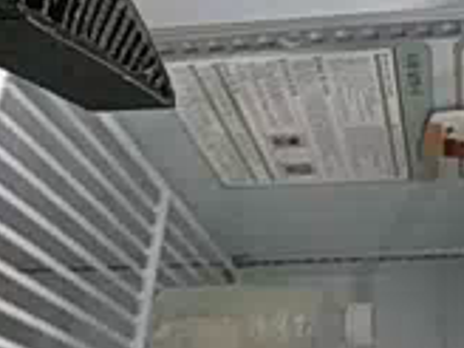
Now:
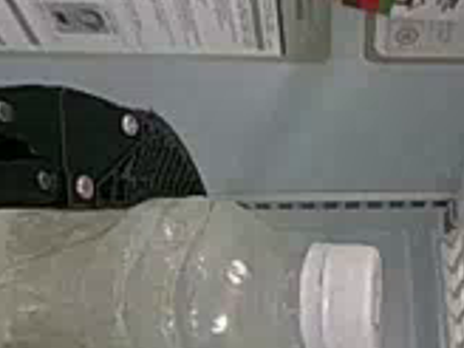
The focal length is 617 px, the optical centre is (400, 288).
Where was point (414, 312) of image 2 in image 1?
out of view
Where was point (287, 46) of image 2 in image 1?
[412, 173]
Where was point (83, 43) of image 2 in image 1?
[298, 179]
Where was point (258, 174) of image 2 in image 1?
[395, 238]
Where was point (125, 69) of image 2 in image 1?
[320, 189]
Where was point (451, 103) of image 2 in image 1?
out of view
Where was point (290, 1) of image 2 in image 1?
[413, 155]
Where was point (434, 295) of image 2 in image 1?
out of view
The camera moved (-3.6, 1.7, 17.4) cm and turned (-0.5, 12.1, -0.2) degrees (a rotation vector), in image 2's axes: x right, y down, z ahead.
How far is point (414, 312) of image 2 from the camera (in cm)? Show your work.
Match in image 1: out of view, so can't triangulate
Depth: about 40.8 cm
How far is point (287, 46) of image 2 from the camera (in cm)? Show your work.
Match in image 1: (412, 173)
Lens distortion: small
With the camera's turn undone = (412, 173) rotated by (0.5, -12.1, 0.2) degrees = (281, 165)
Shift in y = 165 - 46 = 119 px
Pixels from centre = 165 - 288 = -123 px
Depth = (focal length * move down - pixels from centre * move ahead) / shift = (617 * 1.7 - (-123) * 17.4) / 119 = (1048.9 - (-2140.2)) / 119 = 3189.1 / 119 = 26.8 cm
